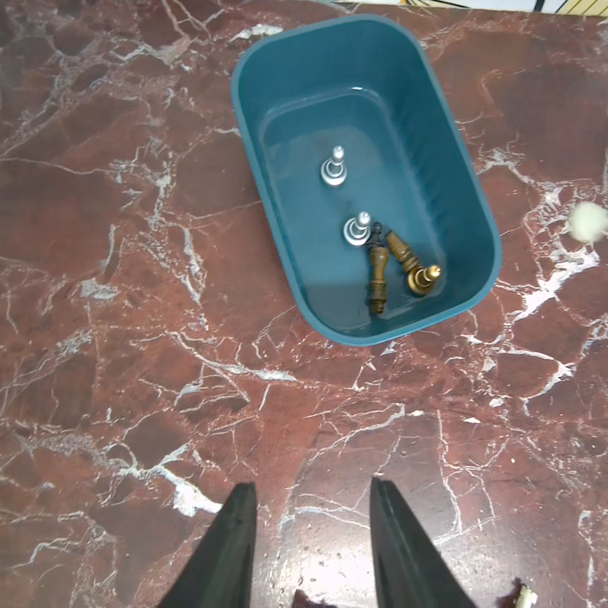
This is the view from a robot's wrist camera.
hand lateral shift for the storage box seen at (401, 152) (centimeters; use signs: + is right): +8.7
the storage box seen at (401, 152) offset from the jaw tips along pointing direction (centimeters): 29.8
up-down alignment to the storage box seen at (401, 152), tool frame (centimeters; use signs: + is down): -6.0
